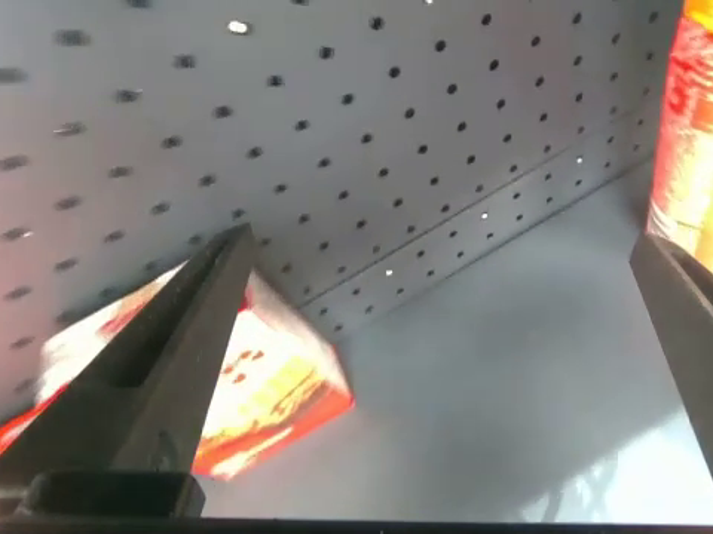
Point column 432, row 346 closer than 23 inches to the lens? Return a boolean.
true
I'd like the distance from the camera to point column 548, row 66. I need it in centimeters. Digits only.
25.4
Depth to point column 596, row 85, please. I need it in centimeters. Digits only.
27.5
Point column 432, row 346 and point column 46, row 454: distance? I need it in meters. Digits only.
0.273
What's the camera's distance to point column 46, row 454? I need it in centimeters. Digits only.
7.1
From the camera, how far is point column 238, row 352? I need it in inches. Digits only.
9.5
